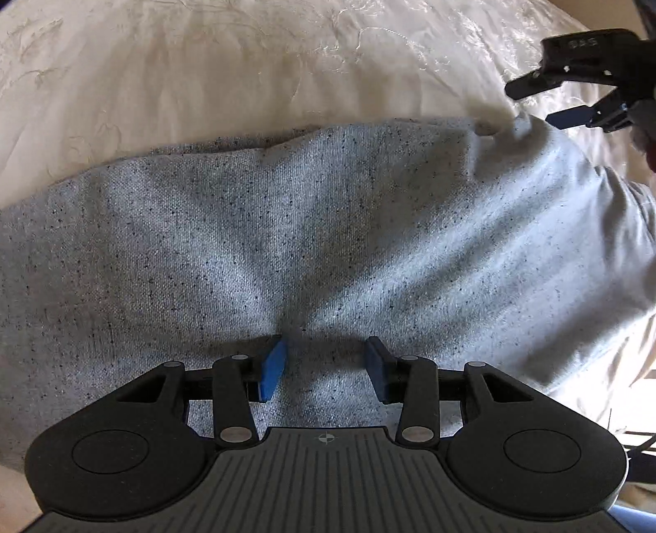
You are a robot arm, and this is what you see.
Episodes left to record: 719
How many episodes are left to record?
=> 719 episodes
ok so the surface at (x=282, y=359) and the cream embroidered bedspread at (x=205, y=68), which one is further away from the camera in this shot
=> cream embroidered bedspread at (x=205, y=68)
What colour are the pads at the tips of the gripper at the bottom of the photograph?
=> Dark blue
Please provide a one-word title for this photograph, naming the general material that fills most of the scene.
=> Fabric
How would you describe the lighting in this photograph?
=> The scene is brightly lit, with soft shadows along the folds and an overexposed patch near the lower right edge.
